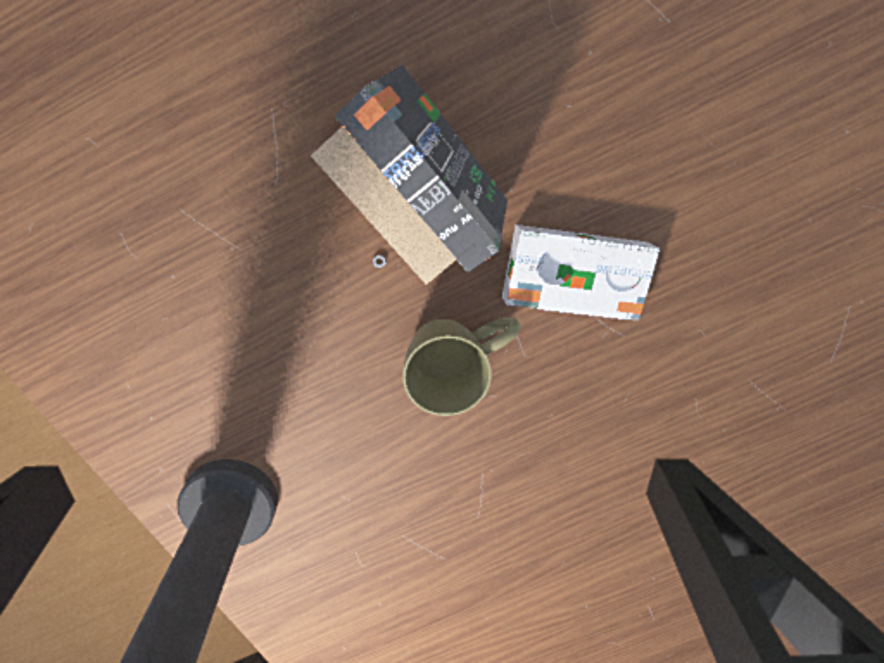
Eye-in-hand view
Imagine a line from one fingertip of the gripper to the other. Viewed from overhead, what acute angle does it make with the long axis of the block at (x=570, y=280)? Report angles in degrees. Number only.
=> 8
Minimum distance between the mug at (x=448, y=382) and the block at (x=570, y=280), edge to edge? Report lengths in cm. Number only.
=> 1.0
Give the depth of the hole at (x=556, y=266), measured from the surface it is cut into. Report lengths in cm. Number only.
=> 1.4
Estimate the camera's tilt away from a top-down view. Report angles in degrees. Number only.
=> 22
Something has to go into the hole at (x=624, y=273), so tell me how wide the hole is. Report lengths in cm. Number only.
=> 3.2
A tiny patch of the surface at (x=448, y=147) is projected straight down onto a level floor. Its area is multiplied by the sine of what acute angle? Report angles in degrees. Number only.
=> 17
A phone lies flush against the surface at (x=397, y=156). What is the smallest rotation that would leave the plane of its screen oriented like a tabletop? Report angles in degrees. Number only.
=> 17
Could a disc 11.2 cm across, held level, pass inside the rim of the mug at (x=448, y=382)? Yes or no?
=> no
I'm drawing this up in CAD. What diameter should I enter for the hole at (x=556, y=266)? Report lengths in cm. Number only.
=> 3.2
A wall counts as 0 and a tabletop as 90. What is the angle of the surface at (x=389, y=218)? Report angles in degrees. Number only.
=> 90
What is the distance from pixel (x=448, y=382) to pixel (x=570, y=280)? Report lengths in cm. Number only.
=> 14.0
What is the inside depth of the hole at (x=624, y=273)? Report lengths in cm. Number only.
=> 0.3
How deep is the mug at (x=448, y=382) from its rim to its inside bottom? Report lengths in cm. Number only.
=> 5.3
